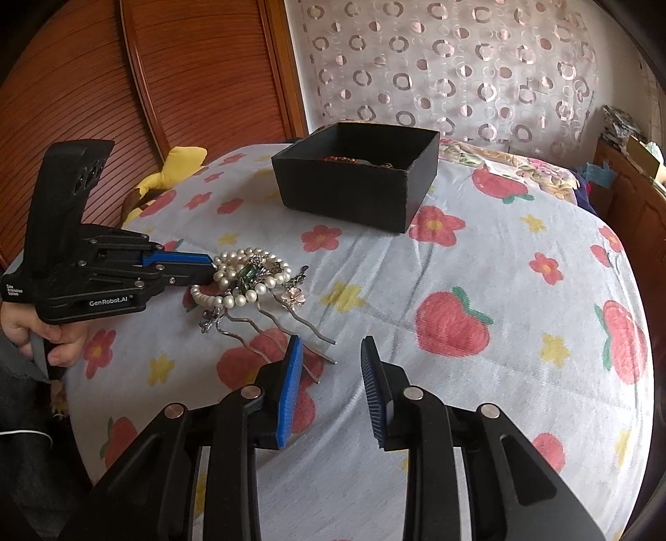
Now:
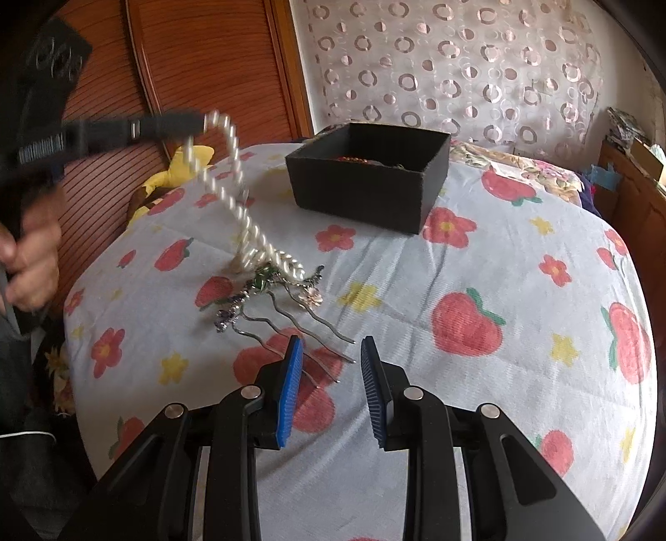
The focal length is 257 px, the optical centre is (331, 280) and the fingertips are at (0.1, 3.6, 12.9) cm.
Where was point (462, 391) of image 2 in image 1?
[446, 393]
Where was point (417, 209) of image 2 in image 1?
[402, 207]
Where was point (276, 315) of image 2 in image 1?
[259, 316]
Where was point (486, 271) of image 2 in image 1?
[474, 270]
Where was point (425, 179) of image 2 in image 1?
[410, 176]
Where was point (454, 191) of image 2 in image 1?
[443, 189]
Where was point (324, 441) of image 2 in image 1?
[305, 442]
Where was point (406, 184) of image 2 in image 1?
[391, 182]
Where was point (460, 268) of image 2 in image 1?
[446, 267]
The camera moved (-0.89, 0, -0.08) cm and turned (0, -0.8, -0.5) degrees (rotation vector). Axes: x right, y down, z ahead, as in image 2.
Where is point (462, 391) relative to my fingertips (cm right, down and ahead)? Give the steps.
In image 1: (446, 393)
Lens distortion: too large to triangulate
Depth by eye ≈ 11.5 cm
Right of the camera ≈ 7.0 cm
Down from the camera ≈ 5.9 cm
Offset = (right, down, depth) - fingertips = (7.0, 5.9, 11.5) - (0.1, 3.6, 12.9) = (6.9, 2.3, -1.4) cm
Is that point where the fingertips would close? no
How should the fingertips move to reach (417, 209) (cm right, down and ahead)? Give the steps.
In image 1: (402, 207)
Lens distortion: too large to triangulate
Depth by eye ≈ 18.1 cm
Right of the camera ≈ 6.4 cm
Down from the camera ≈ -5.4 cm
Offset = (right, down, depth) - fingertips = (6.4, -5.4, 18.1) - (0.1, 3.6, 12.9) = (6.3, -9.0, 5.2) cm
Is that point where the fingertips would close? no
